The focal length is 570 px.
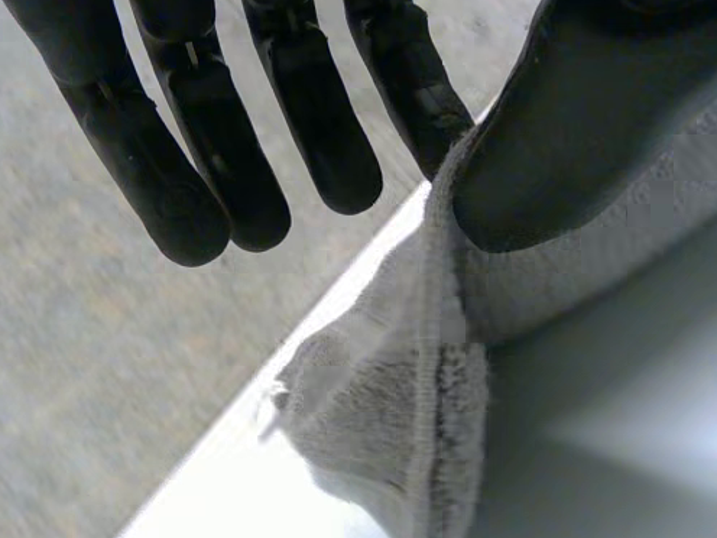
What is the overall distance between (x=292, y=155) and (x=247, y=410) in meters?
0.26

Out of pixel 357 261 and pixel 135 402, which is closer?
pixel 135 402

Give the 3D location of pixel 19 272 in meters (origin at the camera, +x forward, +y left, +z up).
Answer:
(0.490, 0.297, -0.003)

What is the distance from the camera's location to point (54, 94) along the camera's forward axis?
507mm

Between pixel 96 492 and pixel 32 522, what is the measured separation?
2.11 inches

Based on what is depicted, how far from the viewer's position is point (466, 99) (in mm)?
669

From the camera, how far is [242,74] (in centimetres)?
57.0

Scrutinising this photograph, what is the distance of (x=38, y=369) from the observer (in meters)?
0.49

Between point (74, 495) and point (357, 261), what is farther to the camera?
point (357, 261)

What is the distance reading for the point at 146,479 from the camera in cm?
52.0

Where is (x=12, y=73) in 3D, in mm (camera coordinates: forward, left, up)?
(495, 310, 175)

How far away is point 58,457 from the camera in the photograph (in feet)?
1.63

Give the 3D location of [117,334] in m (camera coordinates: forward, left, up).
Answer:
(0.517, 0.221, -0.060)

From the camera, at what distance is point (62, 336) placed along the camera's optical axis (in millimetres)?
501

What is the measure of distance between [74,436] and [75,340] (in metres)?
0.08

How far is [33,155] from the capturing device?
498mm

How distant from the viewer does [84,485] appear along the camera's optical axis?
0.50 metres

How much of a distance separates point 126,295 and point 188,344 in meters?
0.07

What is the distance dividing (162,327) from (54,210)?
0.14 metres

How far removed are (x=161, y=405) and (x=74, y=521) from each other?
120 millimetres
